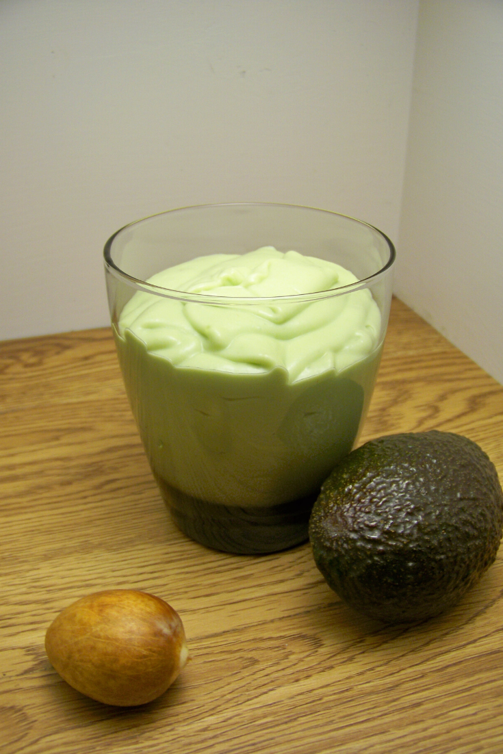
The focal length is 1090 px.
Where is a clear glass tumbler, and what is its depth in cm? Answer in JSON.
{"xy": [246, 360], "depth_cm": 33.0}
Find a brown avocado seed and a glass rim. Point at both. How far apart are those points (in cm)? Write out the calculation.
Brown avocado seed: at (118, 646), depth ~ 31.0 cm
Glass rim: at (246, 300), depth ~ 32.6 cm
Offset across the image ~ 10.6 cm
Depth offset = 32.6 - 31.0 = 1.6 cm
Straight-line distance = sqrt(offset across the image**2 + depth offset**2) = sqrt(10.6**2 + 1.6**2) = 10.7 cm
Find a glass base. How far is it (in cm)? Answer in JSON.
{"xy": [239, 523], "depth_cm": 36.9}
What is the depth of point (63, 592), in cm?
36.1
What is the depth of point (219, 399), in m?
0.34
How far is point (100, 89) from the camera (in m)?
0.49
